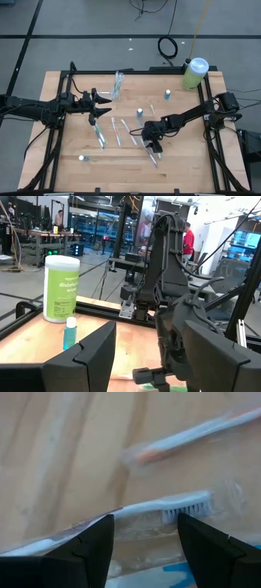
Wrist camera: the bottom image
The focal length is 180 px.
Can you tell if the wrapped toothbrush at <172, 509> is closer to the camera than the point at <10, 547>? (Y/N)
Y
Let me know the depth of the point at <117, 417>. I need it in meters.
~0.129m
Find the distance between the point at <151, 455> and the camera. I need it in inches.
~4.6in
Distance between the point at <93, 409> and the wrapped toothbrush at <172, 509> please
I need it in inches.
~3.8in
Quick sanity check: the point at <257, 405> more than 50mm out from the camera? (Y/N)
Y
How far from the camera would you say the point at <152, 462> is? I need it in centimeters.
~11.5cm
